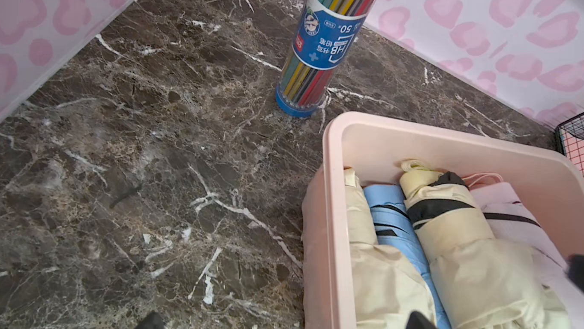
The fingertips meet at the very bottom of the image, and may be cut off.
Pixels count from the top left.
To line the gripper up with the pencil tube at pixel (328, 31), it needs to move 2 inches to the right.
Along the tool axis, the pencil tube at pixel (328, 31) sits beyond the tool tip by 10 inches.
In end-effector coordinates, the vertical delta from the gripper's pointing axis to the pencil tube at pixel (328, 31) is 3 inches up.
